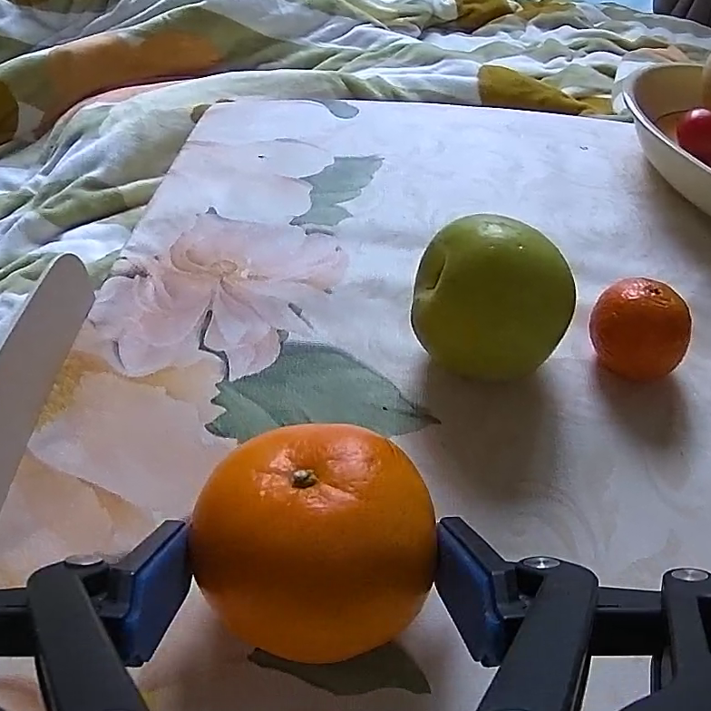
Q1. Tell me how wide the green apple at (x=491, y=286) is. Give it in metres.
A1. 0.050

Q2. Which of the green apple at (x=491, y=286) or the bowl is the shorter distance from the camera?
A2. green apple

